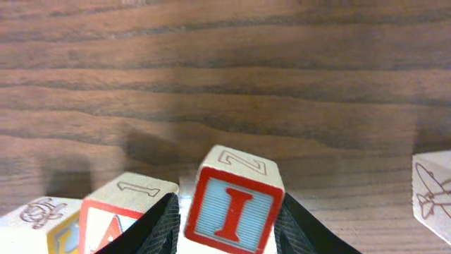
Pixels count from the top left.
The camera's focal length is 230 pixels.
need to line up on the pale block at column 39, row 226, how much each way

7.7 cm to the left, 0.7 cm down

